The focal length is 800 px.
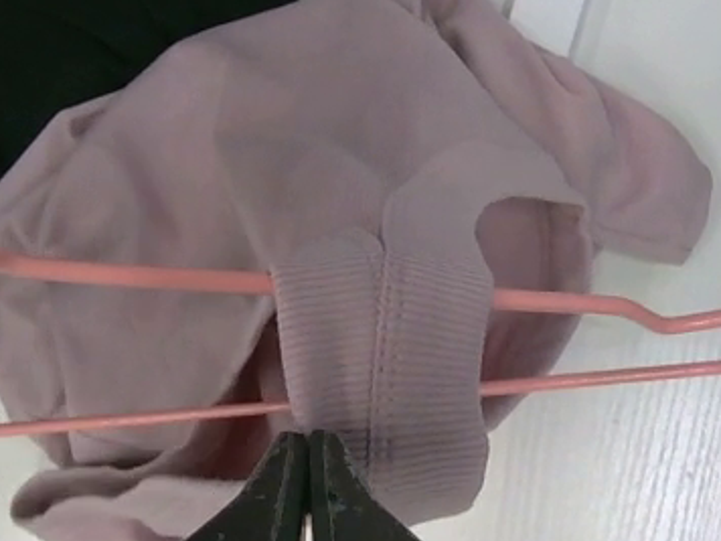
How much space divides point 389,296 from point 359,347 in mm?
12

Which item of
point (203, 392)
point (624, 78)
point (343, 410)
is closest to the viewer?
point (343, 410)

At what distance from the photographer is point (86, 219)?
0.347 meters

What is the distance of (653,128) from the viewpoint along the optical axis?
1.105 feet

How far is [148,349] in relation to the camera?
347mm

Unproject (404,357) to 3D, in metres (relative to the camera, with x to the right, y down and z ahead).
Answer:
(0.009, 0.017, 0.157)

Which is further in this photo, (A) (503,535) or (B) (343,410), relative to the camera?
(A) (503,535)

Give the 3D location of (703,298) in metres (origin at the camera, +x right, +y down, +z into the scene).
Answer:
(0.149, 0.013, 0.351)

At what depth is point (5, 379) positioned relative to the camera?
15.20 inches

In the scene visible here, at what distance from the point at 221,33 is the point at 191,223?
0.083 m

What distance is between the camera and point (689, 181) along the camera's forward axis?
339 millimetres

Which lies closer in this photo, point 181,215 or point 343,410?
point 343,410

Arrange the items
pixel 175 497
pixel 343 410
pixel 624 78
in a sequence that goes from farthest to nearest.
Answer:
pixel 624 78 > pixel 175 497 > pixel 343 410

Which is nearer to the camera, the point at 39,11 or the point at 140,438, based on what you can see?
the point at 140,438

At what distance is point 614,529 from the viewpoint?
1.142 feet

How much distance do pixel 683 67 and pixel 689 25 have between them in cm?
1.9

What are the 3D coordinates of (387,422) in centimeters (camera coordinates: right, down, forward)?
(0.5, 3.0, 15.7)

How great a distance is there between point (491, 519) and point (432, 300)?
23.1 cm

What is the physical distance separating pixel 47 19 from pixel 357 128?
0.162m

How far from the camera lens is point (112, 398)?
1.138 feet

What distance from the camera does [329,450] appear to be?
0.129m

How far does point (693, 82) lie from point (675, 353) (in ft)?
0.393

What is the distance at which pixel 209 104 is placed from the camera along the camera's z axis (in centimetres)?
34.3
